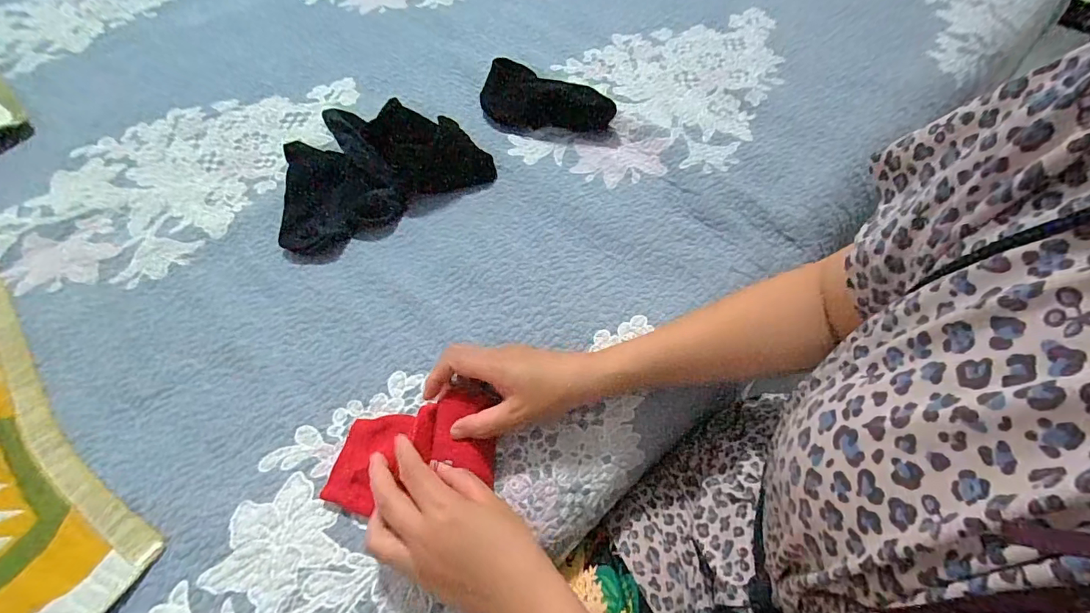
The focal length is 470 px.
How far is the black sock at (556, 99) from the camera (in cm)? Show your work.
Endpoints: (482, 86), (608, 129)
Real size ≈ 16.0 cm
Apparent size = √((608 − 482)² + (129 − 86)²) = 133 px
Depth = focal length × real size ÷ apparent size = 470 × 16.0 ÷ 133 = 56.5 cm
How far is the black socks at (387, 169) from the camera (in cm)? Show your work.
Endpoints: (279, 244), (490, 155)
Real size ≈ 24.6 cm
Apparent size = √((490 − 279)² + (244 − 155)²) = 229 px
Depth = focal length × real size ÷ apparent size = 470 × 24.6 ÷ 229 = 50.5 cm
